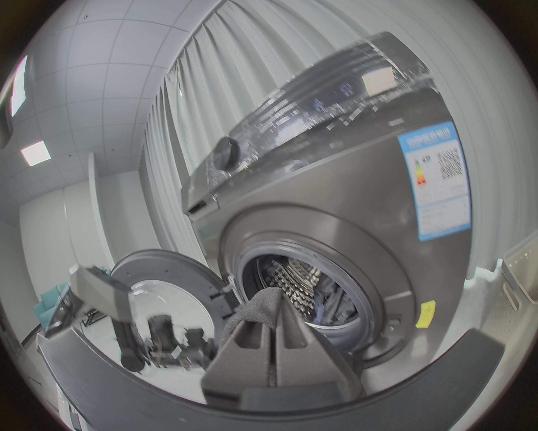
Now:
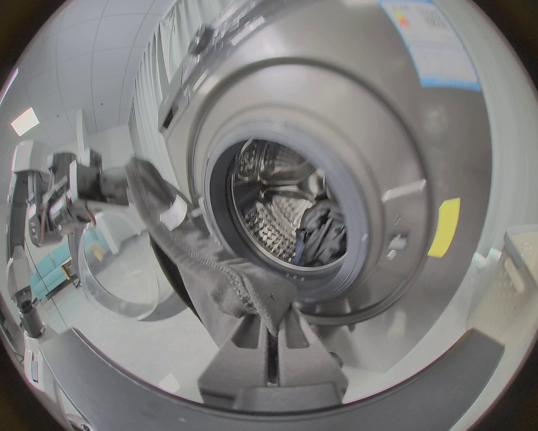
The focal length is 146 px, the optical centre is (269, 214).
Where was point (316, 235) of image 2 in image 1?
[333, 299]
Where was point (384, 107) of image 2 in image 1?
[385, 252]
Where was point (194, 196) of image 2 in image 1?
[223, 275]
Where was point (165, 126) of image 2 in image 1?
[191, 212]
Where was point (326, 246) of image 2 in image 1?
[343, 308]
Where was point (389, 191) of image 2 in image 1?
[386, 296]
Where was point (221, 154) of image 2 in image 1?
[254, 258]
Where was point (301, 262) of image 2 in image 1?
[323, 322]
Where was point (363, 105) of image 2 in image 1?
[370, 249]
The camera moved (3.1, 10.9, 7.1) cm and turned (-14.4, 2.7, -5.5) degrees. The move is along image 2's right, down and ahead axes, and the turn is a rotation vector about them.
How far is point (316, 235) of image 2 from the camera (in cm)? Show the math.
Same point in image 1: (333, 299)
Lens distortion: too large to triangulate
Estimated depth ≈ 35.4 cm
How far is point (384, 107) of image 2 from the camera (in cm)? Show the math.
Same point in image 1: (385, 252)
Lens distortion: too large to triangulate
Estimated depth ≈ 8.4 cm
